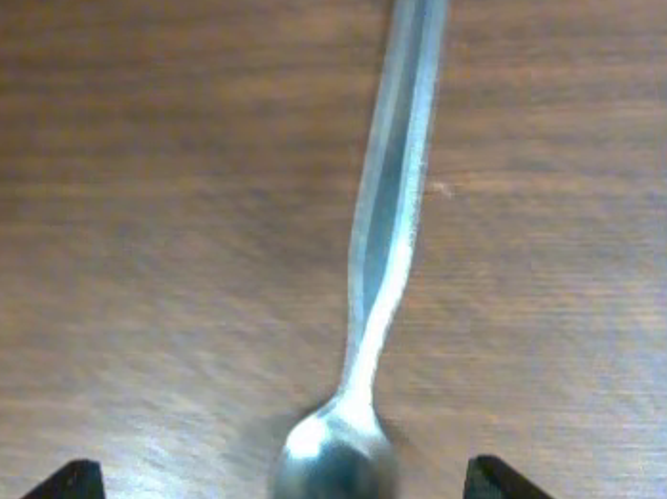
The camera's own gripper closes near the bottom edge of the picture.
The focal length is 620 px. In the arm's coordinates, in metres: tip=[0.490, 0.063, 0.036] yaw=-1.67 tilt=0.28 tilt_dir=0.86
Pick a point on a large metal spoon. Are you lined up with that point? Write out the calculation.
Large metal spoon: pixel (335, 477)
Where the gripper would land: (328, 373)
Gap right in the picture ~ 0.003 m
Gap up in the picture ~ -0.026 m
Picture right, in the arm's axes = (cos(yaw), sin(yaw)) = (cos(-1.67), sin(-1.67)) = (-0.099, -0.995)
Picture up, in the arm's axes = (-sin(yaw), cos(yaw)) = (0.995, -0.099)
Move = gap right * picture right + gap up * picture up = 0.003 * (-0.099, -0.995) + (-0.026) * (0.995, -0.099) = (-0.026, 0.000) m
Goal = tip + move = (0.490, 0.063) + (-0.026, 0.000) = (0.464, 0.063) m
Distance to move = sqrt((-0.026)**2 + 0.000**2) = 0.026 m
Lined up (within 0.02 m)? 0.026 >= 0.02, so no
